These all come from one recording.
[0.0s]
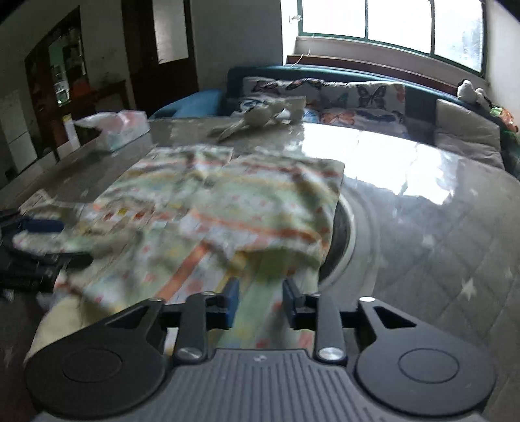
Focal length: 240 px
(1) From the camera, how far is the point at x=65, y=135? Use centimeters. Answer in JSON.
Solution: {"value_cm": 286.5}
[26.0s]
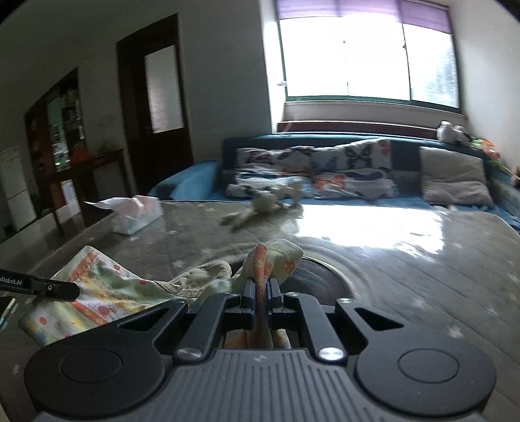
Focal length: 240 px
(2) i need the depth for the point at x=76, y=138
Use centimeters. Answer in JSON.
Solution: {"value_cm": 261.6}
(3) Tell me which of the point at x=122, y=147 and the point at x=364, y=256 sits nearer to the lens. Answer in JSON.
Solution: {"value": "point at x=364, y=256"}
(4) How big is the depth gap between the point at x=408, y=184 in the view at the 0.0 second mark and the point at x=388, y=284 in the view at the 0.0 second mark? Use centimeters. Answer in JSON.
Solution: {"value_cm": 12.1}
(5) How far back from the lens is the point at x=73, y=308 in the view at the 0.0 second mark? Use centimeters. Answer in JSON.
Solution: {"value_cm": 15.7}
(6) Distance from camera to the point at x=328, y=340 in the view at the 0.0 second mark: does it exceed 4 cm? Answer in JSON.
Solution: {"value": true}
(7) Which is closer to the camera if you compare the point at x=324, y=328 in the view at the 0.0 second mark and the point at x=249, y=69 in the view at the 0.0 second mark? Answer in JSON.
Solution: {"value": "point at x=324, y=328 in the view at the 0.0 second mark"}
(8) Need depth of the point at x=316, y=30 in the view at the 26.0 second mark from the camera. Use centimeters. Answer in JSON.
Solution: {"value_cm": 194.0}
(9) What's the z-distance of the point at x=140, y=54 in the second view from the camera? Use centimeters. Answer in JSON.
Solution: {"value_cm": 199.6}
